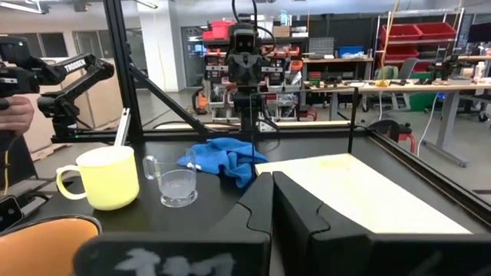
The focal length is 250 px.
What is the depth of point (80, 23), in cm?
421.7
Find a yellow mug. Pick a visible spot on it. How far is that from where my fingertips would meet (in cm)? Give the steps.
Where the fingertips would meet: at (270, 180), depth ~ 10.9 cm
Yellow mug: at (106, 165), depth ~ 38.9 cm
Forward = object depth - fingertip depth = 38.9 - 10.9 = 28.0 cm
Right of the fingertips ~ -23.4 cm
Down from the fingertips ~ 2.6 cm
Straight-line distance = sqrt(forward**2 + right**2 + down**2) = sqrt(28.0**2 + (-23.4)**2 + 2.6**2) = 36.6 cm
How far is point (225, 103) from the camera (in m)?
2.314
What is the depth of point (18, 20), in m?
3.937
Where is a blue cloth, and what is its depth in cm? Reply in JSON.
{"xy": [224, 156], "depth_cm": 56.3}
